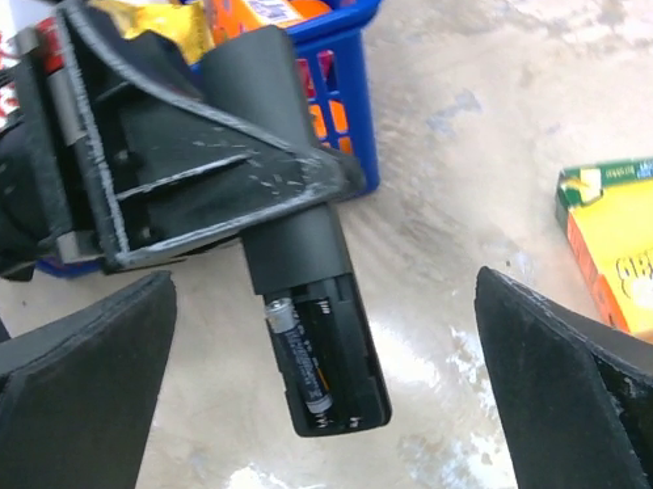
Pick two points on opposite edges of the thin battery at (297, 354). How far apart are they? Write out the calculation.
True size ≈ 4.8 cm
Opposite edges: (274, 300), (327, 421)
Size in pixels = sqrt((327 - 274)^2 + (421 - 300)^2) = 132 px
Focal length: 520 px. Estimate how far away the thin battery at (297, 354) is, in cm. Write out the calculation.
Depth = focal length * true size / size in pixels = 520 * 4.8 / 132 = 18.9 cm
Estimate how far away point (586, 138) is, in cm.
43.5
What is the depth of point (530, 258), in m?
0.39
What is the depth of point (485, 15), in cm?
54.3
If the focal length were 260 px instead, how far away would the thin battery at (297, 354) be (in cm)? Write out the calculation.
Depth = focal length * true size / size in pixels = 260 * 4.8 / 132 = 9.5 cm
